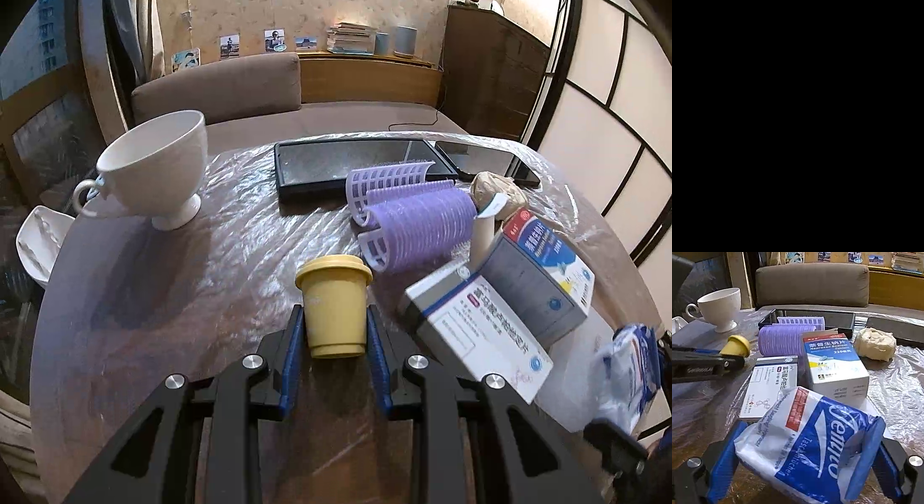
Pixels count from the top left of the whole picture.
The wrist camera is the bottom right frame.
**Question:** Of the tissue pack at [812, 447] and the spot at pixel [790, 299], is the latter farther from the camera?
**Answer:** yes

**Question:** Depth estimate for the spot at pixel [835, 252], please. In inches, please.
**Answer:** 56.6 in

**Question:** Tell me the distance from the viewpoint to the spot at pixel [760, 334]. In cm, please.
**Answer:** 23.9 cm

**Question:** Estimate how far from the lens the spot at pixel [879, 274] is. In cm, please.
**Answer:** 131.3 cm

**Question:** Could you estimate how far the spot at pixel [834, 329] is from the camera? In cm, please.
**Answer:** 21.0 cm

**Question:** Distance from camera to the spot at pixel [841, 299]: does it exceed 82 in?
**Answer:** no

